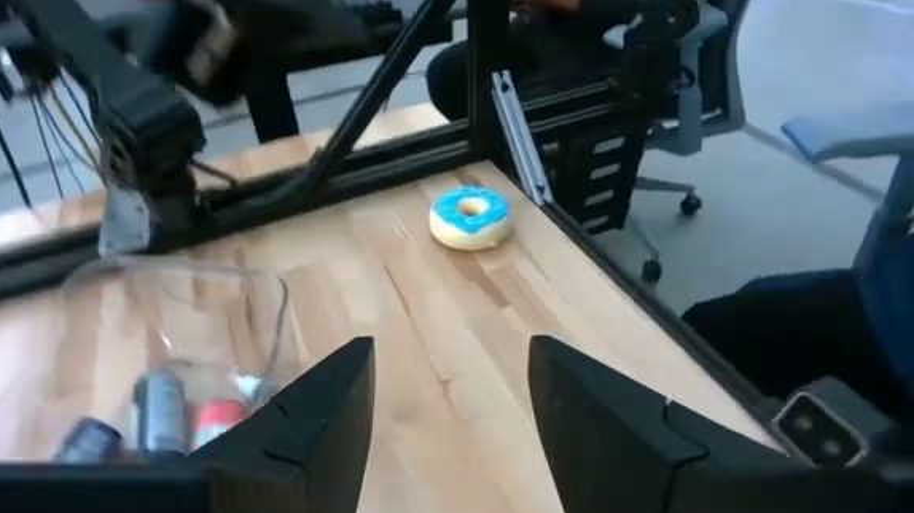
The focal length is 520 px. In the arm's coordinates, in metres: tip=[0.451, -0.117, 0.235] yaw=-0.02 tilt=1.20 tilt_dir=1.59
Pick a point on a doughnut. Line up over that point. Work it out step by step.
Doughnut: pixel (470, 212)
Spot straight below the gripper: below the image
Error right in the image ≈ 0.032 m
Error up in the image ≈ 0.363 m
Image right, in the arm's axes = (cos(yaw), sin(yaw)) = (cos(-0.02), sin(-0.02)) = (1.000, -0.020)
Image up, in the arm's axes = (-sin(yaw), cos(yaw)) = (0.020, 1.000)
Move = error right * image right + error up * image up = 0.032 * (1.000, -0.020) + 0.363 * (0.020, 1.000) = (0.039, 0.362) m
Target = tip + move = (0.451, -0.117) + (0.039, 0.362) = (0.490, 0.245) m
Distance to move = sqrt(0.039^2 + 0.362^2) = 0.364 m
Lined up before the move (within 0.02 m)? 0.364 >= 0.02, so no
